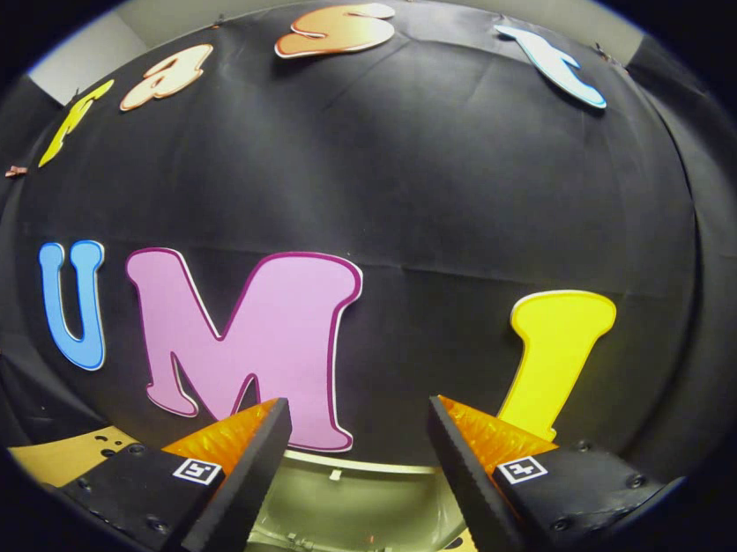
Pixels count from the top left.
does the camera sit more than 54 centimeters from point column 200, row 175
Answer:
no
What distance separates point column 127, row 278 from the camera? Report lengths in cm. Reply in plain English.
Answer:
I'd say 31.1 centimeters.
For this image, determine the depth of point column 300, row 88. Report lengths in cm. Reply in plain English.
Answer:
Depth: 28.6 centimeters.
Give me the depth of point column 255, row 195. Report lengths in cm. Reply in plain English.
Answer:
About 29.5 centimeters.
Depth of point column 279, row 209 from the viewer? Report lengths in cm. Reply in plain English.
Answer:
Roughly 29.3 centimeters.
